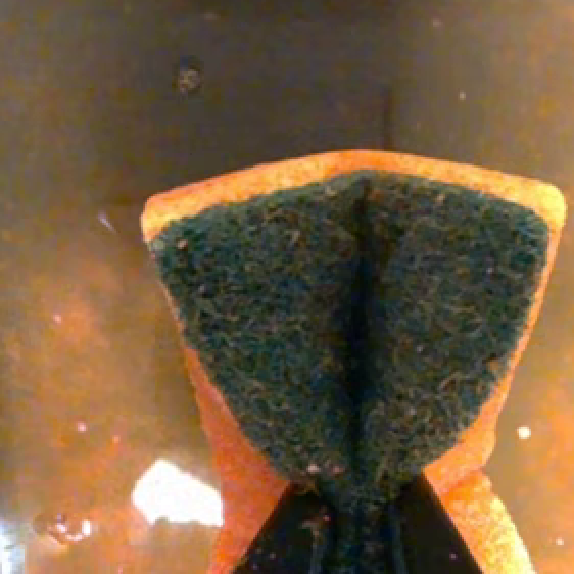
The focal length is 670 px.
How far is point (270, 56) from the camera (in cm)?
14.4
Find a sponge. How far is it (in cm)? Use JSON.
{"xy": [354, 262], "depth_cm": 8.7}
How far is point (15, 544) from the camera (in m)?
0.15
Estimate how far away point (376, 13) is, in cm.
14.7
